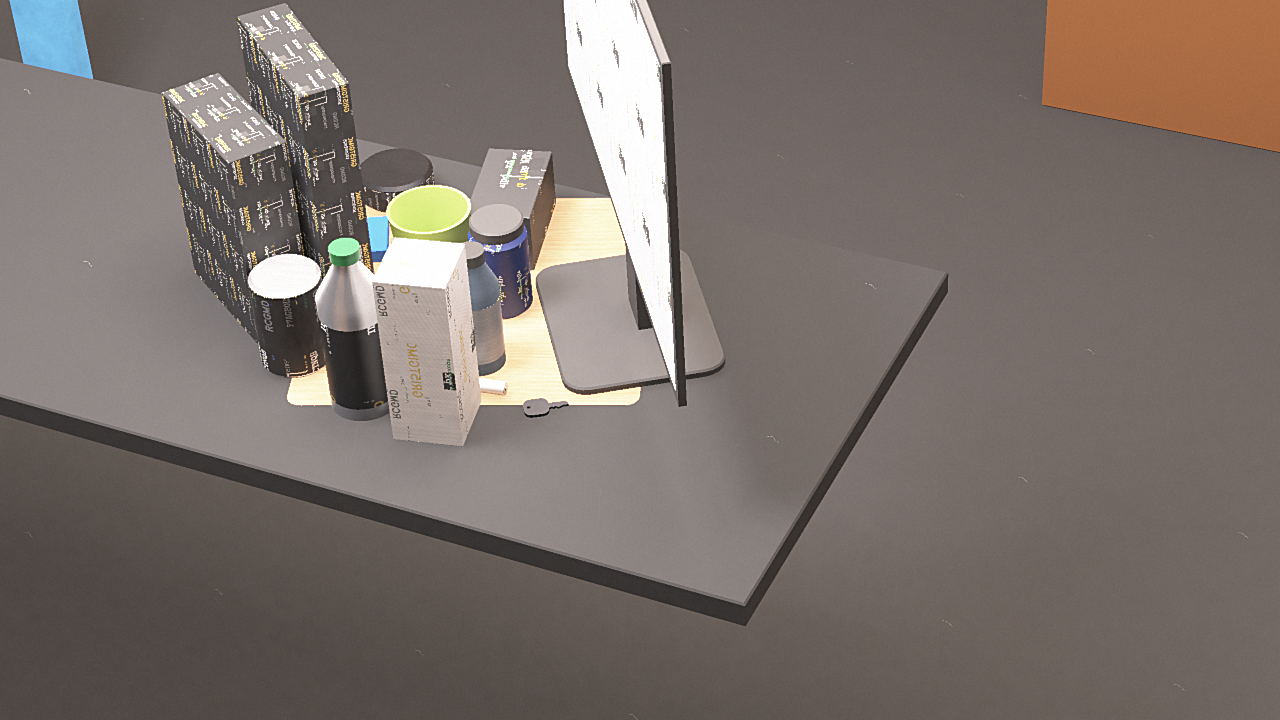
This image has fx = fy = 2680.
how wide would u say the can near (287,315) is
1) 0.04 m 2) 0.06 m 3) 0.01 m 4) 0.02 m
2

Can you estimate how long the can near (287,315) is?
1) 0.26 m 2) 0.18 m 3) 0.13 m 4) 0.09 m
3

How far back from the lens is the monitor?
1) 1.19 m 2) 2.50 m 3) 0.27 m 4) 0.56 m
2

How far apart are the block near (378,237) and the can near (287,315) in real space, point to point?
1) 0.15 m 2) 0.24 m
2

